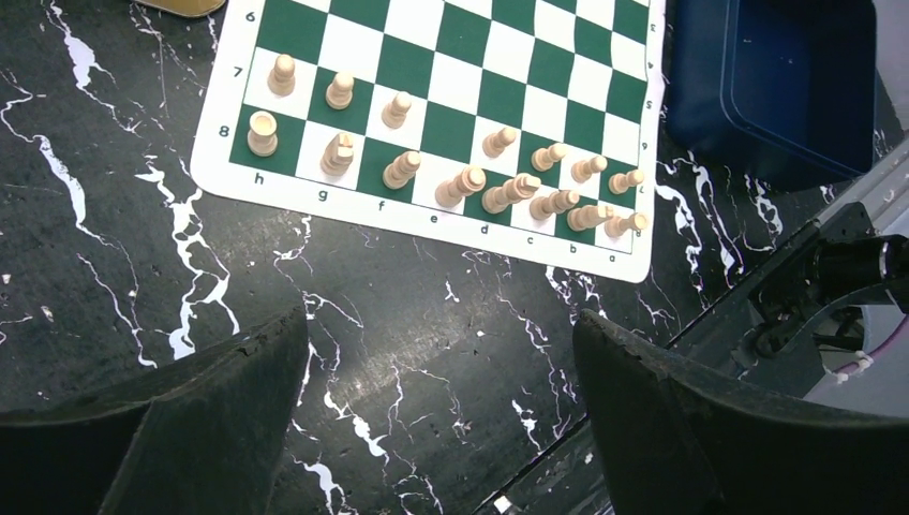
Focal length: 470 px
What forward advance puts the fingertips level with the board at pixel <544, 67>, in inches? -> 10.1 in
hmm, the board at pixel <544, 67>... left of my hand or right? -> Right
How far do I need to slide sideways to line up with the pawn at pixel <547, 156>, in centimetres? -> Right: 7.4 cm
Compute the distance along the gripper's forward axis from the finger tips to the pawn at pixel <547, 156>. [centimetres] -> 18.5 cm
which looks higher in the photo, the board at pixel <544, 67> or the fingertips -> The board at pixel <544, 67>
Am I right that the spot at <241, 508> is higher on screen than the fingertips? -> No
